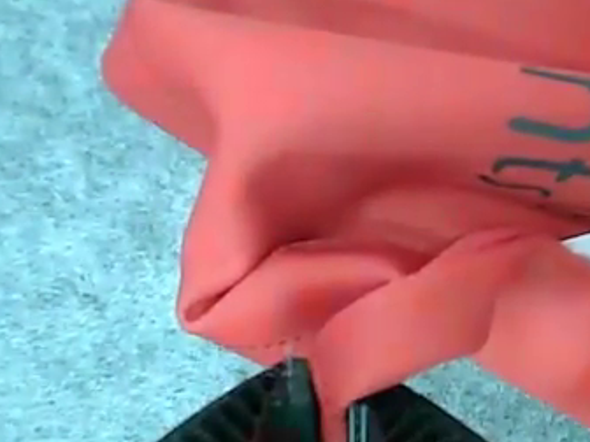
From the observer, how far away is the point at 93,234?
0.16 m

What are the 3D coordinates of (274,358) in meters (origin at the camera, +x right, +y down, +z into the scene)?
(-0.003, 0.024, 0.140)

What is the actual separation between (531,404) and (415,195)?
0.201ft

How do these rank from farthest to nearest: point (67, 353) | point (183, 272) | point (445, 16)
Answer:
point (67, 353) > point (183, 272) > point (445, 16)

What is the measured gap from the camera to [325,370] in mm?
128

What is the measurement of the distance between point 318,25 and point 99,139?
0.05 meters

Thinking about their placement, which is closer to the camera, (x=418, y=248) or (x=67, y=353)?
(x=418, y=248)

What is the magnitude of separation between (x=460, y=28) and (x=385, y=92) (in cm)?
1.5

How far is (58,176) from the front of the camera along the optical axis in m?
0.15

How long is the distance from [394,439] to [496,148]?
0.05 meters

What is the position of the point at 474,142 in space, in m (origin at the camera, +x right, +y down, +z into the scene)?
(0.027, -0.012, 0.119)

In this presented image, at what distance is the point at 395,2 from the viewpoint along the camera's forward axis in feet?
0.38

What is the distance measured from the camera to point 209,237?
0.13 meters

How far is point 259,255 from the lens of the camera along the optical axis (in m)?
0.13

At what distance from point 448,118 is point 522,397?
0.07 metres

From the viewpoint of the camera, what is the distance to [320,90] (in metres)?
0.12

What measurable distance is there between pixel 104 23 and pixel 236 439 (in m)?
0.07

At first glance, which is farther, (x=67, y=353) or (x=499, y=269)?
(x=67, y=353)

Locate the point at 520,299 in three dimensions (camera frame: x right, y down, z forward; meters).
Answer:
(0.037, 0.013, 0.129)

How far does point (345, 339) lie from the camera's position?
127 millimetres

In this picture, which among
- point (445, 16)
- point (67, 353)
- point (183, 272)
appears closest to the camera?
point (445, 16)

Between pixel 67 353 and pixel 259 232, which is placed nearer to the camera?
pixel 259 232

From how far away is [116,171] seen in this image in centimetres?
15.1
